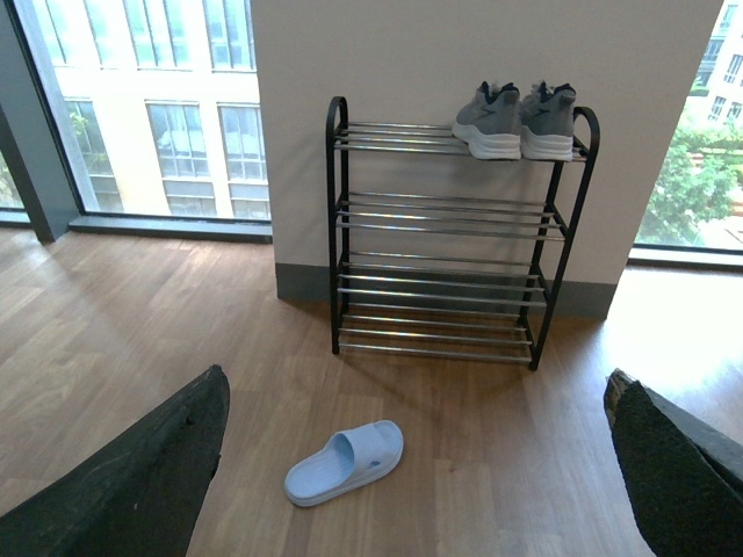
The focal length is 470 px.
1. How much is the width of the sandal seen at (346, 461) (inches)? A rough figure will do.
Roughly 4 inches.
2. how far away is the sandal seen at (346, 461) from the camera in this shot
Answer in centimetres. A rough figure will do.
About 79 centimetres from the camera.
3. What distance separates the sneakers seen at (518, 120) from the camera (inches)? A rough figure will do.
29 inches or so.
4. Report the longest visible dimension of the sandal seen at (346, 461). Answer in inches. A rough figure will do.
I'd guess 9 inches.
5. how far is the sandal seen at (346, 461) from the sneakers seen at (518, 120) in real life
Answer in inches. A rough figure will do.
I get 25 inches.
